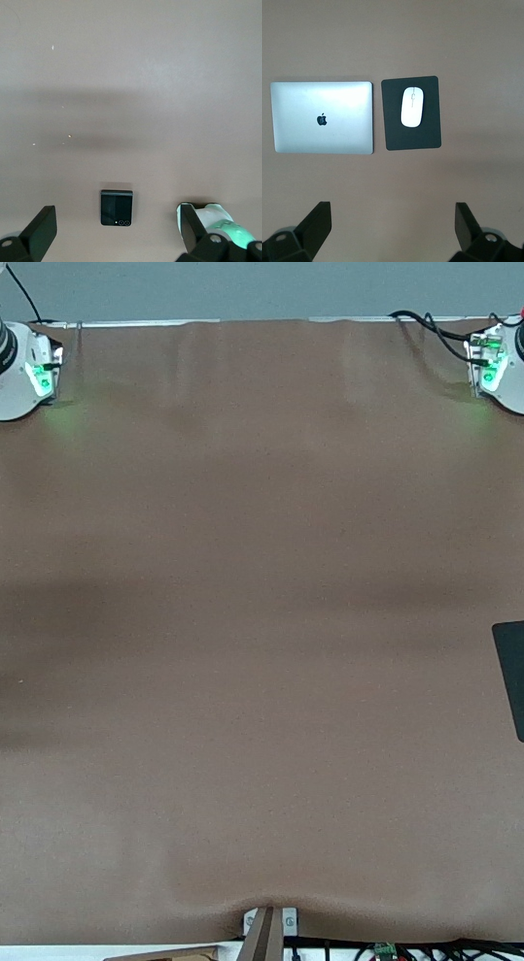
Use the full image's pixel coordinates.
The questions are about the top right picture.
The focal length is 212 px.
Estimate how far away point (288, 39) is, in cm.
60.6
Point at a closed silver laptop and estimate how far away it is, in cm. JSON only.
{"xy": [322, 117], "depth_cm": 62.4}
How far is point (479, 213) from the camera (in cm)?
64.7
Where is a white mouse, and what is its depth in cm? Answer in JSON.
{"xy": [412, 107], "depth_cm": 59.7}
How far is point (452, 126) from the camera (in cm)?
61.8
